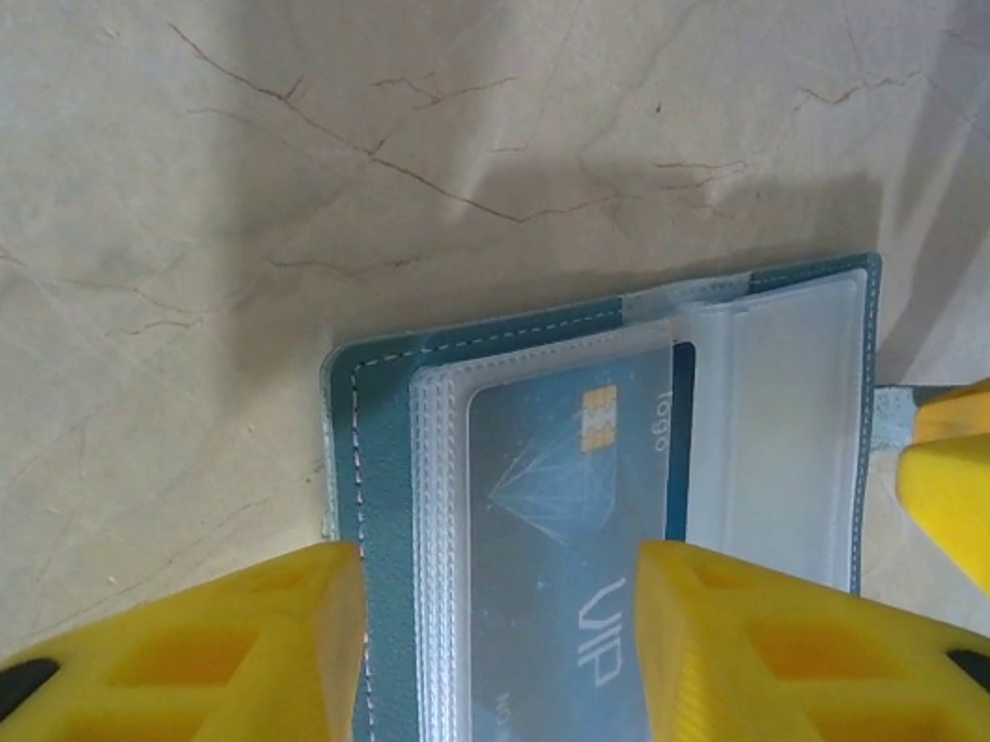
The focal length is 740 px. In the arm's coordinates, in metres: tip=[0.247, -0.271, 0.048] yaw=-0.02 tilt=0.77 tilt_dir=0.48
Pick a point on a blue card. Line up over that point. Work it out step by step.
Blue card: at (570, 455)
Spot straight below the gripper: (402, 527)
Offset right in the picture ≈ 0.031 m
Offset up in the picture ≈ 0.006 m
Picture right, in the arm's axes = (cos(yaw), sin(yaw)) = (cos(-0.02), sin(-0.02)) = (1.000, -0.020)
Picture up, in the arm's axes = (-sin(yaw), cos(yaw)) = (0.020, 1.000)
Move = offset right × picture right + offset up × picture up = 0.031 × (1.000, -0.020) + 0.006 × (0.020, 1.000) = (0.031, 0.005) m
New position = tip + move = (0.247, -0.271) + (0.031, 0.005) = (0.278, -0.266) m
Length of the move = √(0.031² + 0.005²) = 0.031 m
Lined up to begin with (within 0.02 m)? 0.031 ≥ 0.02, so no
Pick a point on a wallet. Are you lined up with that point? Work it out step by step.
Wallet: at (512, 451)
Spot straight below the gripper: (402, 527)
Offset right in the picture ≈ 0.019 m
Offset up in the picture ≈ 0.008 m
Picture right, in the arm's axes = (cos(yaw), sin(yaw)) = (cos(-0.02), sin(-0.02)) = (1.000, -0.020)
Picture up, in the arm's axes = (-sin(yaw), cos(yaw)) = (0.020, 1.000)
Move = offset right × picture right + offset up × picture up = 0.019 × (1.000, -0.020) + 0.008 × (0.020, 1.000) = (0.019, 0.008) m
New position = tip + move = (0.247, -0.271) + (0.019, 0.008) = (0.266, -0.263) m
Length of the move = √(0.019² + 0.008²) = 0.021 m
Lined up (within 0.02 m)? 0.021 ≥ 0.02, so no
